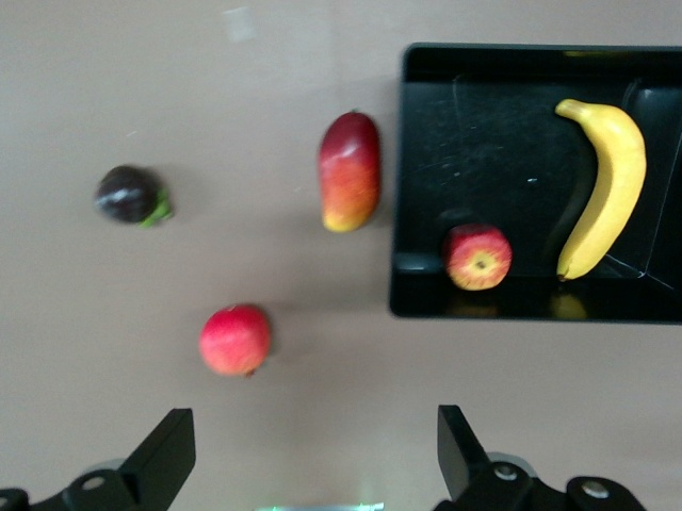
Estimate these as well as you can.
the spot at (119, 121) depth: 0.440 m
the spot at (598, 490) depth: 0.094 m
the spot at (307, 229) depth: 0.474 m
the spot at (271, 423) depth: 0.568 m
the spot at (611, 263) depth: 0.479 m
